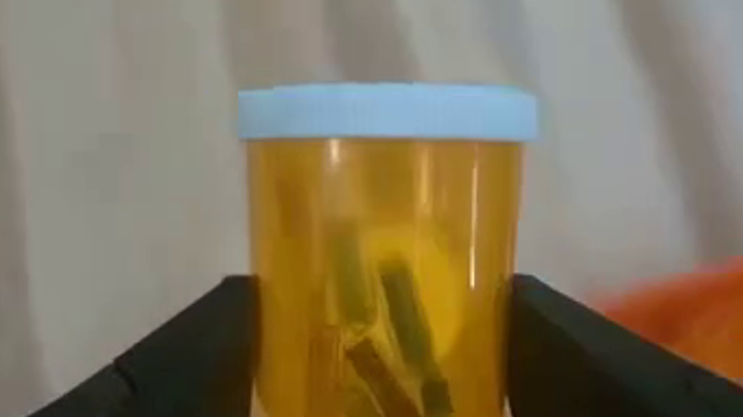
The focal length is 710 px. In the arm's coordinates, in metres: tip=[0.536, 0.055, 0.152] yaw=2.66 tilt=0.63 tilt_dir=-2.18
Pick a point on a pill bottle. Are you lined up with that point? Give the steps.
Pill bottle: at (385, 308)
Going straight down, the gripper lands at: (379, 301)
Offset right in the picture ~ -0.003 m
Offset up in the picture ~ -0.003 m
Picture right, in the arm's axes = (cos(yaw), sin(yaw)) = (cos(2.66), sin(2.66)) = (-0.886, 0.463)
Picture up, in the arm's axes = (-sin(yaw), cos(yaw)) = (-0.463, -0.886)
Move = offset right * picture right + offset up * picture up = -0.003 * (-0.886, 0.463) + (-0.003) * (-0.463, -0.886) = (0.004, 0.001) m
Goal = tip + move = (0.536, 0.055) + (0.004, 0.001) = (0.540, 0.056) m
Length of the move = sqrt(0.004**2 + 0.001**2) = 0.004 m
Lined up (within 0.02 m)? 0.004 < 0.02, so yes
